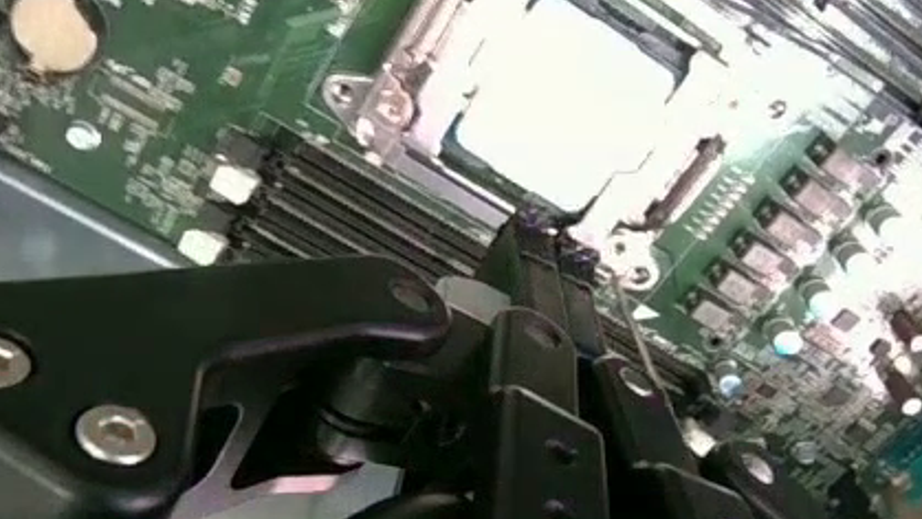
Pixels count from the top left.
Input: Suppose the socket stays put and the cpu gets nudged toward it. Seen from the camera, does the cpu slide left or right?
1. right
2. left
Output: 2
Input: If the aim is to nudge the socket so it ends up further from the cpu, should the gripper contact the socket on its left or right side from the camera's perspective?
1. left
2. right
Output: 2
